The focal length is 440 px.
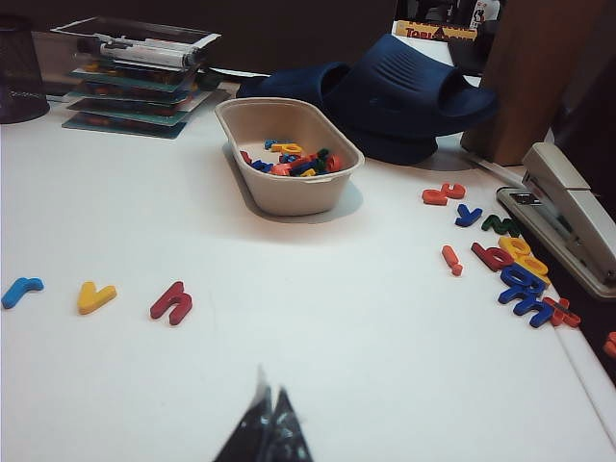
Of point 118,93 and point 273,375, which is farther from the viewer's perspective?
point 118,93

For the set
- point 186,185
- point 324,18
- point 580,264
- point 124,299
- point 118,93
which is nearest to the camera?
point 124,299

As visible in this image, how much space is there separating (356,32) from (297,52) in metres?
0.09

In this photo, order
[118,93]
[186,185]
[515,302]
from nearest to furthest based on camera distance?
[515,302] < [186,185] < [118,93]

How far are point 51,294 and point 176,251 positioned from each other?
0.283ft

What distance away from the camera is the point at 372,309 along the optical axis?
1.002ft

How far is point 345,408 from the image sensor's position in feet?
0.79

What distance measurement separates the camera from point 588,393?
0.26m

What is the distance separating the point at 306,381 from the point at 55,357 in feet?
0.47

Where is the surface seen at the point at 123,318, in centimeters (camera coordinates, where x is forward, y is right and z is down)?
(27.8, -12.0, 5.6)

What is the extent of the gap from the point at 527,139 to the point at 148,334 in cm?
45.8

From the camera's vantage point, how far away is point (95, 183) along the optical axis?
1.338ft

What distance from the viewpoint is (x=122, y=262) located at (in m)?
0.32

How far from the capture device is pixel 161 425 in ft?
0.73

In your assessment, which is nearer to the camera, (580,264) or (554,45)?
(580,264)

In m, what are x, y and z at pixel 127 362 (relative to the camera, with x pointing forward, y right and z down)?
(0.251, -0.106, 0.076)

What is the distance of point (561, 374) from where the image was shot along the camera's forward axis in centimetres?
27.4

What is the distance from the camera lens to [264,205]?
382mm

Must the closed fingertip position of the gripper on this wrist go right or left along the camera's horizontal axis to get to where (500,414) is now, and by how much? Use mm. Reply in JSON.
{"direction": "right", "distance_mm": 114}

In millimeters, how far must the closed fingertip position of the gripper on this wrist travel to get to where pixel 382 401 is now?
168

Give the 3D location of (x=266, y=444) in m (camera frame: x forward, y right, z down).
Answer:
(0.081, -0.009, 0.040)

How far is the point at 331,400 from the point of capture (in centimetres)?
24.3

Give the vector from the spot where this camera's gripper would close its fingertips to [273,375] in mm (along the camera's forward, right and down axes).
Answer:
(157, -14, 47)

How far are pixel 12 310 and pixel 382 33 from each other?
1.876 ft

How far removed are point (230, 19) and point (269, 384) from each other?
0.55m

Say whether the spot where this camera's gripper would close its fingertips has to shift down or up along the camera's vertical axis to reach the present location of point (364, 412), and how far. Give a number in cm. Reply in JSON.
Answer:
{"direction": "down", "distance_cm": 6.2}
